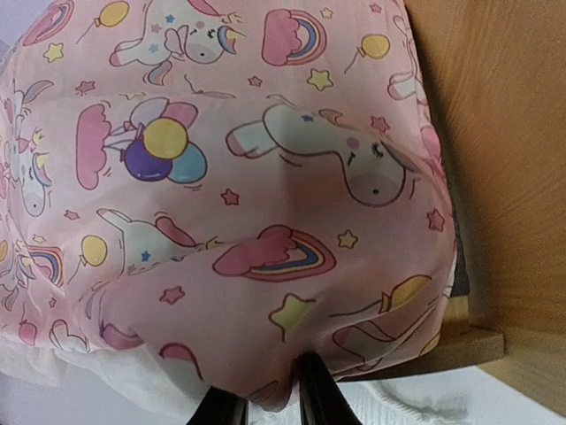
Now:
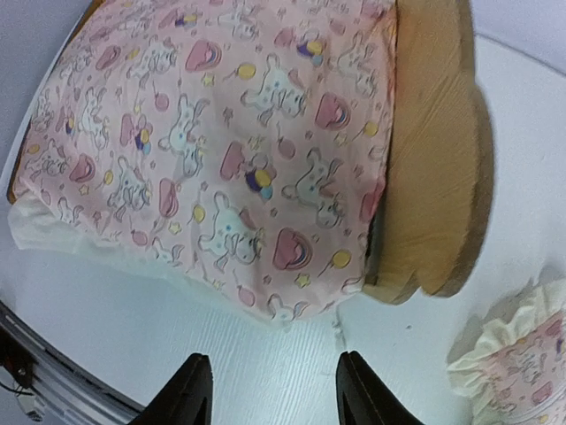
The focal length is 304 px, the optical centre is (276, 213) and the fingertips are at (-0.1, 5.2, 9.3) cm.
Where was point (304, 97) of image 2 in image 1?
[225, 28]
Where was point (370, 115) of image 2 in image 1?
[365, 24]
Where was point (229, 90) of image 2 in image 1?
[89, 52]
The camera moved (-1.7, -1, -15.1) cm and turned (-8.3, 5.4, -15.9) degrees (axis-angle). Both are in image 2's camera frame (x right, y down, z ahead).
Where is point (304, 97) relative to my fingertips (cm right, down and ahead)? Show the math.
In image 1: (225, 28)
Lens distortion: too large to triangulate
Depth by eye ≈ 24.8 cm
Right of the camera ≈ 2.4 cm
Down from the camera ≈ -9.9 cm
From the fingertips = (right, down, depth) - fingertips = (2.4, -9.9, 24.8) - (-0.1, 5.2, 9.3) = (2.5, -15.1, 15.5) cm
Between the fingers? no
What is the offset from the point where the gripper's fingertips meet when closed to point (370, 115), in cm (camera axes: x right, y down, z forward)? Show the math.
In image 1: (365, 24)
Lens distortion: too large to triangulate
Depth by eye ≈ 26.6 cm
Right of the camera ≈ 8.7 cm
Down from the camera ≈ -9.1 cm
From the fingertips = (right, down, depth) - fingertips = (8.7, -9.1, 26.6) - (-0.1, 5.2, 9.3) = (8.8, -14.3, 17.3) cm
Between the fingers? no
